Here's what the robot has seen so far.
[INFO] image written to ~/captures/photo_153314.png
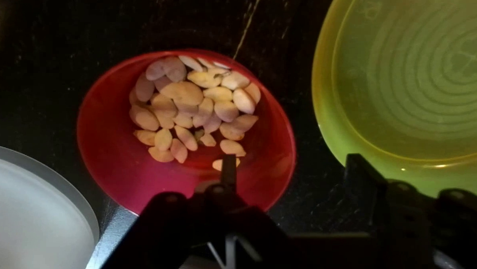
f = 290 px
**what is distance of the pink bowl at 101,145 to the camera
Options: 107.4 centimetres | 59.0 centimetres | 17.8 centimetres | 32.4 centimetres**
17.8 centimetres

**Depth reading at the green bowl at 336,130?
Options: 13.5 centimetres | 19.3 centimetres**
19.3 centimetres

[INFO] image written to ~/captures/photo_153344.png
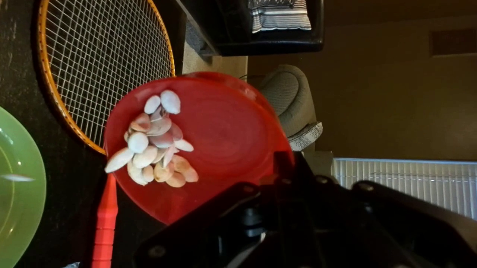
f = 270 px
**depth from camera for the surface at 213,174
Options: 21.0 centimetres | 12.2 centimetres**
21.0 centimetres

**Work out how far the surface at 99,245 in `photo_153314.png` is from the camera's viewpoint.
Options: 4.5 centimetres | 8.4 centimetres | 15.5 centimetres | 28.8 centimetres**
28.8 centimetres

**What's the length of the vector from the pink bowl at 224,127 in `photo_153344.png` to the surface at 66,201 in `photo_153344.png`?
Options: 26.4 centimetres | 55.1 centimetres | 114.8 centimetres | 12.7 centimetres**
26.4 centimetres

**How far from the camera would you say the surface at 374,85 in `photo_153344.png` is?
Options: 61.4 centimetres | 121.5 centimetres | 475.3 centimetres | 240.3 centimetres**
240.3 centimetres

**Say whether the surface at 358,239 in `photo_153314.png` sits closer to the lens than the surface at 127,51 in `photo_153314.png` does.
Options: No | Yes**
Yes

